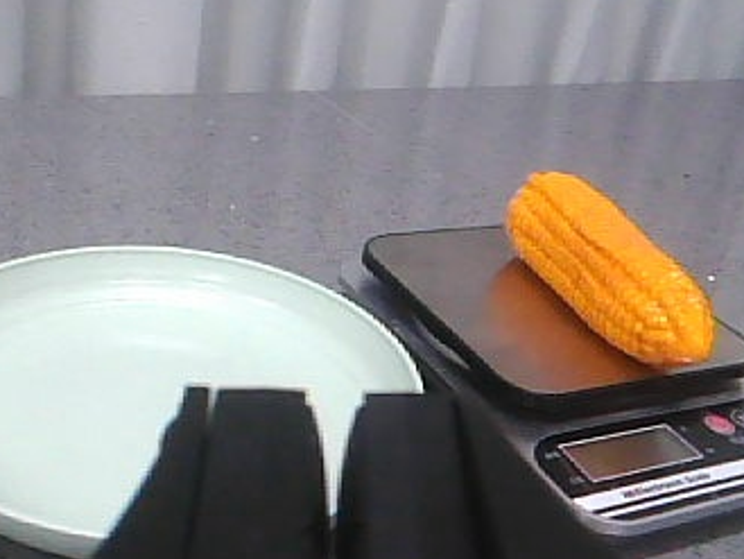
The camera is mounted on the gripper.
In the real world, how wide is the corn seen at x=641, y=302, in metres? About 0.044 metres
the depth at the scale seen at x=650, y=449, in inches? About 16.6 inches
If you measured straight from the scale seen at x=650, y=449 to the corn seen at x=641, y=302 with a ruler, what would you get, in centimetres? About 6.0 centimetres
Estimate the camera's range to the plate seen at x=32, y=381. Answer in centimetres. About 43.5 centimetres
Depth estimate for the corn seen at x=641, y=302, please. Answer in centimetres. About 44.9 centimetres
